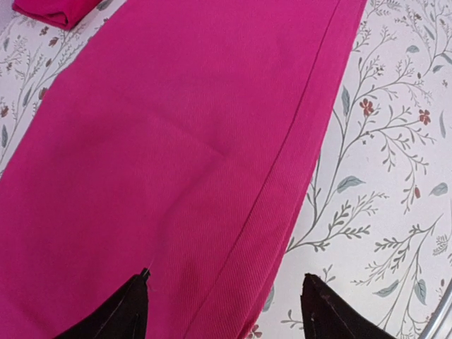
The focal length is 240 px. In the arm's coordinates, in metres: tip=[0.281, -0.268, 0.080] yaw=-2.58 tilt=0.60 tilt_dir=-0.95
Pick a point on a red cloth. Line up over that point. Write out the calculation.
Red cloth: at (63, 14)
Spot straight below the gripper: (229, 255)
Error right in the picture ~ -0.183 m
Error up in the picture ~ 0.238 m
Picture right, in the arm's axes = (cos(yaw), sin(yaw)) = (cos(-2.58), sin(-2.58)) = (-0.846, -0.533)
Picture up, in the arm's axes = (-sin(yaw), cos(yaw)) = (0.533, -0.846)
Move = error right * picture right + error up * picture up = -0.183 * (-0.846, -0.533) + 0.238 * (0.533, -0.846) = (0.282, -0.104) m
Target = tip + move = (0.281, -0.268) + (0.282, -0.104) = (0.563, -0.372) m
Distance to move = sqrt(0.282**2 + (-0.104)**2) = 0.301 m
Lined up already (within 0.02 m)? 0.301 >= 0.02, so no
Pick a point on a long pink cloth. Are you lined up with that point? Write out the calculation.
Long pink cloth: at (167, 153)
Spot straight below the gripper: (229, 255)
Error right in the picture ~ -0.045 m
Error up in the picture ~ 0.073 m
Picture right, in the arm's axes = (cos(yaw), sin(yaw)) = (cos(-2.58), sin(-2.58)) = (-0.846, -0.533)
Picture up, in the arm's axes = (-sin(yaw), cos(yaw)) = (0.533, -0.846)
Move = error right * picture right + error up * picture up = -0.045 * (-0.846, -0.533) + 0.073 * (0.533, -0.846) = (0.077, -0.038) m
Target = tip + move = (0.281, -0.268) + (0.077, -0.038) = (0.358, -0.306) m
Distance to move = sqrt(0.077**2 + (-0.038)**2) = 0.086 m
Lined up (within 0.02 m)? 0.086 >= 0.02, so no
